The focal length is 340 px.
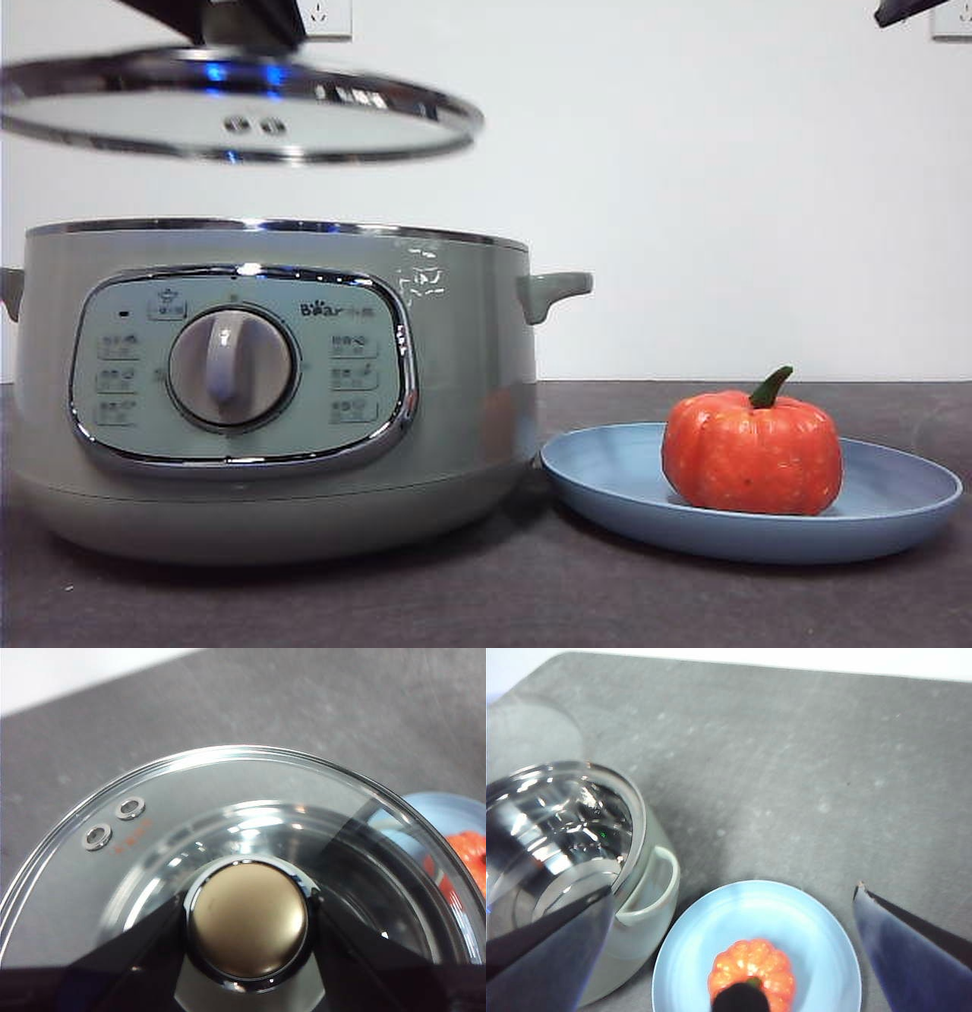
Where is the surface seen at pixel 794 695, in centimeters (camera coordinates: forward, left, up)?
(63.5, -11.0, 24.8)

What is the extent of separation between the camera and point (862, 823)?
44.6cm

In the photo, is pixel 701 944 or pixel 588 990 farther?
pixel 701 944

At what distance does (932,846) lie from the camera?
0.41m

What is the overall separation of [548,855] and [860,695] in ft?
1.82

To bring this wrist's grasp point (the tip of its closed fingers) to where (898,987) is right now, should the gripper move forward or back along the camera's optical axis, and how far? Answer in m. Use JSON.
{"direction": "back", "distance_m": 0.032}

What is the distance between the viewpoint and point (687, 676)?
72.8 cm

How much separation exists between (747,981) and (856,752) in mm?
382

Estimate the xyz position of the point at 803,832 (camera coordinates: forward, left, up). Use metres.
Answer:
(0.450, -0.089, -0.005)

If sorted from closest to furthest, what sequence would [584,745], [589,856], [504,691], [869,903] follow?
[869,903]
[589,856]
[584,745]
[504,691]

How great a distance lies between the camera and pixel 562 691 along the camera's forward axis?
76.7 centimetres

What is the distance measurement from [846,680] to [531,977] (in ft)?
2.26

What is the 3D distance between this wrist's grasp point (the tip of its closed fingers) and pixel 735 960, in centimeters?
19.8

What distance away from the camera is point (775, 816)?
18.64 inches

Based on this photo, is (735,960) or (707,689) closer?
(735,960)

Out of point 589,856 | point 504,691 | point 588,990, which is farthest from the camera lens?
point 504,691

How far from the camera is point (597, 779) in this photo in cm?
38.4

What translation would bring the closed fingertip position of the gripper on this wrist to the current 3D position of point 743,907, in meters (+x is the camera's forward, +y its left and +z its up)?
(0.260, -0.009, -0.065)

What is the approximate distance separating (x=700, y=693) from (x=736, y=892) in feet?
1.50

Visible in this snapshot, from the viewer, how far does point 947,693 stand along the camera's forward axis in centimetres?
57.8

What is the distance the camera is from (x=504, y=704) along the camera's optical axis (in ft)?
2.52

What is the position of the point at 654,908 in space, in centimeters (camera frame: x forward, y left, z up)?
(28.2, 6.6, -6.5)

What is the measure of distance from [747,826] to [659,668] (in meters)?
0.50

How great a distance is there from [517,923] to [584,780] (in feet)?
0.60

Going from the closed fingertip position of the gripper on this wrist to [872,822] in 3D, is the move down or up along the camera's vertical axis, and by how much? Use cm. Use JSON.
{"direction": "up", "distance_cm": 3.4}

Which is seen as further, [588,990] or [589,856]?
[589,856]

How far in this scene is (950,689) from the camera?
0.58m
